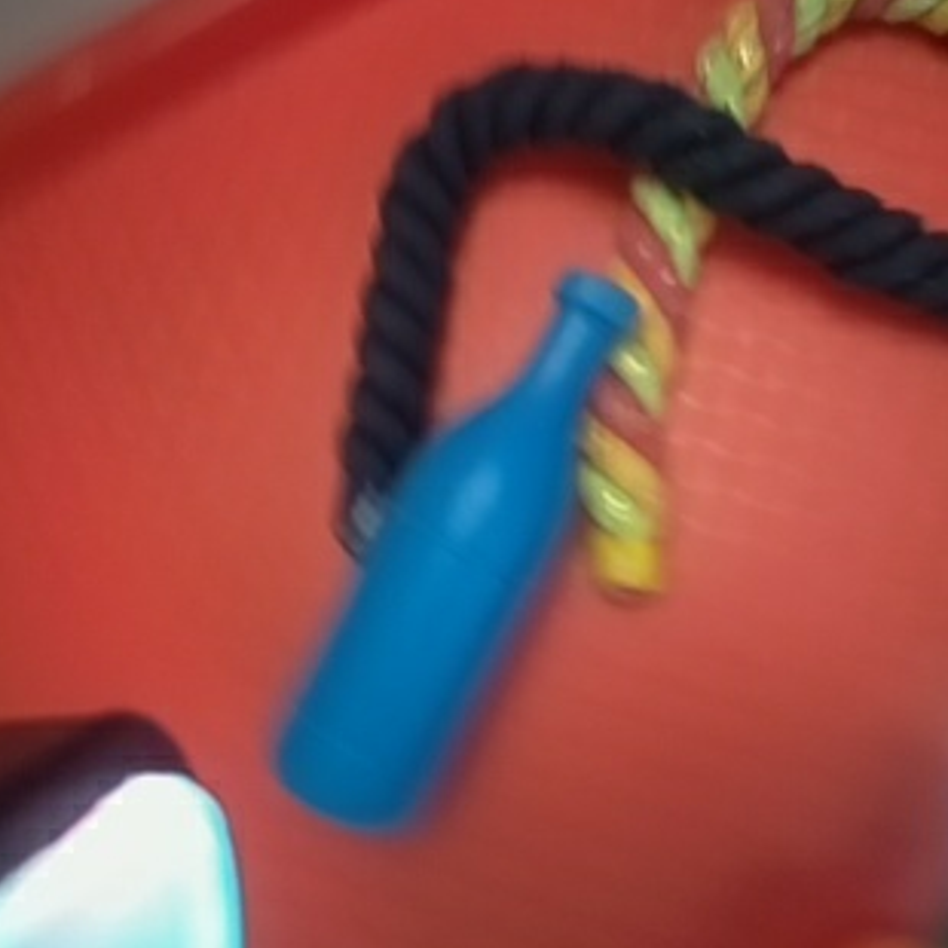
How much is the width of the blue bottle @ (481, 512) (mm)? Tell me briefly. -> Around 30 millimetres, I'd say.
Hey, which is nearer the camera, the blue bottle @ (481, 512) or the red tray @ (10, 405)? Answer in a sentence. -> The closer one is the blue bottle.
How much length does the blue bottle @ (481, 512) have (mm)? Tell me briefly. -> 103 millimetres.
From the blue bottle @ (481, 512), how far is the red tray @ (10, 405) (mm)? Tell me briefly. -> Roughly 114 millimetres.
